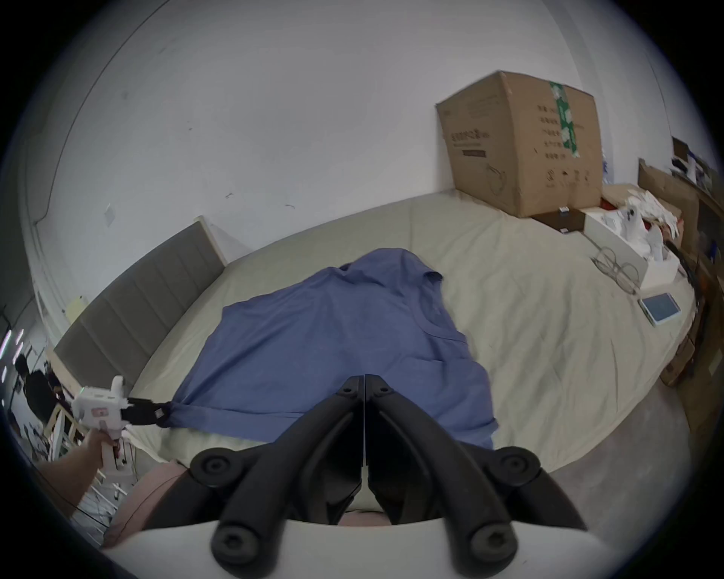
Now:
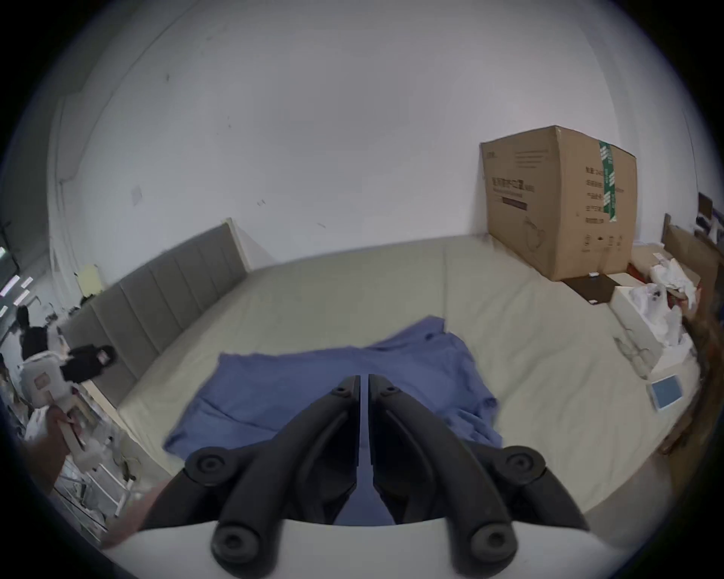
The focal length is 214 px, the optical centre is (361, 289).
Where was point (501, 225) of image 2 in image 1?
[465, 177]
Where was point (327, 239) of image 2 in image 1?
[297, 218]
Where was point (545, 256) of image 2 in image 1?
[509, 196]
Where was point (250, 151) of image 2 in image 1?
[212, 147]
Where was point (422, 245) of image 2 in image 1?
[389, 208]
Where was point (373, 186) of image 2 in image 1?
[333, 159]
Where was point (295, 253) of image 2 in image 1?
[268, 238]
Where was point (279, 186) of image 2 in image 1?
[244, 175]
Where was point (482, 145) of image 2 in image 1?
[437, 106]
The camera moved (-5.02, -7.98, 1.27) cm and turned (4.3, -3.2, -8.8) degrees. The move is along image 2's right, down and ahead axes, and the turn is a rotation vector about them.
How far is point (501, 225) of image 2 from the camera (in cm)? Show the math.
Match in image 1: (465, 177)
Lens distortion: too large to triangulate
Estimated depth ≈ 86.7 cm
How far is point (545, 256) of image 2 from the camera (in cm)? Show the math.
Match in image 1: (509, 196)
Lens distortion: too large to triangulate
Estimated depth ≈ 55.7 cm
